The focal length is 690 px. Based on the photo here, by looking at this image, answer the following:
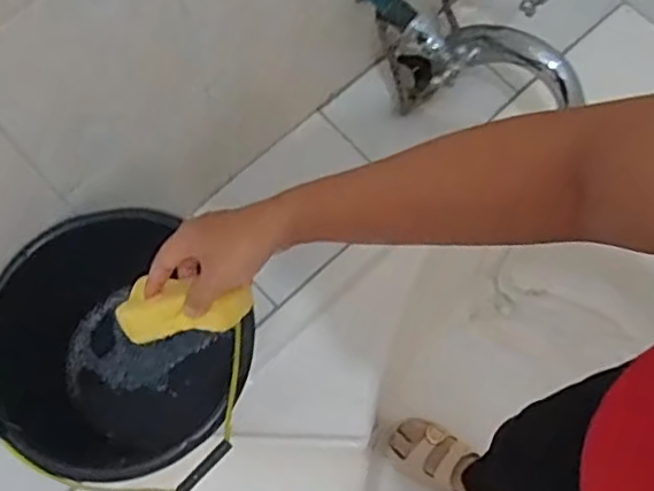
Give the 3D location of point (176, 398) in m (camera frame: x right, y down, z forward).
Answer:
(-0.191, 0.194, 0.873)

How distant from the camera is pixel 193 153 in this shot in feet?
3.170

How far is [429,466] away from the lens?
1231 millimetres

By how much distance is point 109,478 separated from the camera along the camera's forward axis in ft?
2.255

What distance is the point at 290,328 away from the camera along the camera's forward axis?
977 mm

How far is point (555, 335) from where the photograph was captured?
1361 millimetres

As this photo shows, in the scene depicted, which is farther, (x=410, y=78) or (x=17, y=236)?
(x=410, y=78)

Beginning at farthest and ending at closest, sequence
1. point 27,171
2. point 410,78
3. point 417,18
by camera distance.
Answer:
point 410,78 > point 417,18 > point 27,171

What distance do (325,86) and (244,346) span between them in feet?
1.598

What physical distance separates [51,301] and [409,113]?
1.968 ft

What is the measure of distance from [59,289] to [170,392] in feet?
0.802

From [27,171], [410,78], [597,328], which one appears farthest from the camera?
[597,328]

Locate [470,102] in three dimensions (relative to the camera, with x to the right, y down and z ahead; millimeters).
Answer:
(223, -220, 1089)

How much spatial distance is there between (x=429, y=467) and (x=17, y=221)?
2.729 ft

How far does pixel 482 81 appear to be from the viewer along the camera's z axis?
1082 mm

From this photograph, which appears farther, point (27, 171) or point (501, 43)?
point (501, 43)

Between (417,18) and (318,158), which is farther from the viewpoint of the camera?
(318,158)

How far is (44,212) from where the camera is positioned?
738 millimetres

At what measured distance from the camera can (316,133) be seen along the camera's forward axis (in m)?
1.085

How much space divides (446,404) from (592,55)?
69.1cm

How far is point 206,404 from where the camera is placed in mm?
875

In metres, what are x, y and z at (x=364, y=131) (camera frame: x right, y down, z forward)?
(0.058, -0.171, 1.060)

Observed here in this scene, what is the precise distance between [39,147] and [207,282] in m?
0.260
